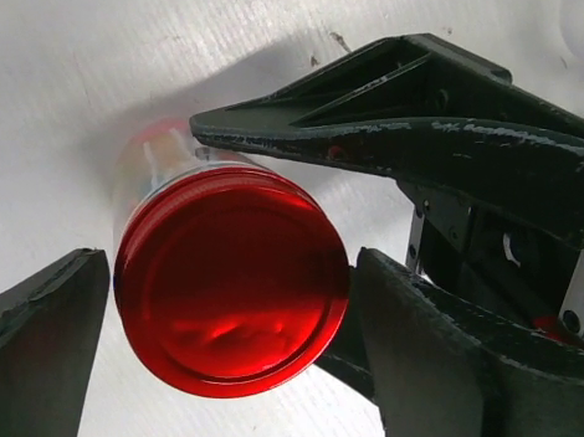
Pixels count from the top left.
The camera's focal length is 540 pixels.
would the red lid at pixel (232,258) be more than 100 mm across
No.
